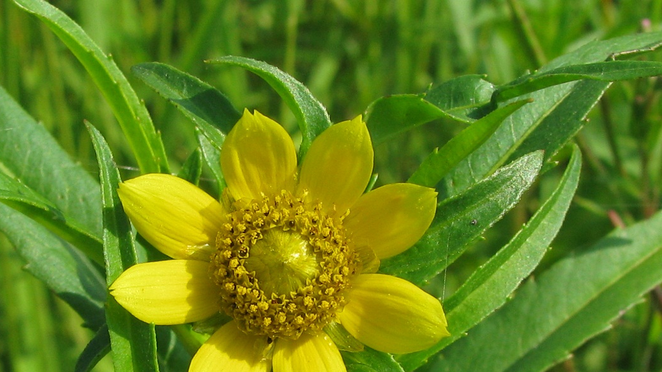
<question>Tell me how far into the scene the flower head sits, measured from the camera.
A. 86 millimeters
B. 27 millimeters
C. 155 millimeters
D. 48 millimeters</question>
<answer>C</answer>
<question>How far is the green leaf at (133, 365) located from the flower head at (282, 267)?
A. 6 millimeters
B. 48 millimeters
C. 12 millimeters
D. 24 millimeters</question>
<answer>D</answer>
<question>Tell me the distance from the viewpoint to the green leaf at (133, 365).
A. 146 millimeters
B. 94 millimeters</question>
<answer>A</answer>
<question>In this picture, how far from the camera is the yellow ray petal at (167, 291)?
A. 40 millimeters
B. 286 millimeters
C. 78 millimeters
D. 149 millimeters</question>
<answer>D</answer>
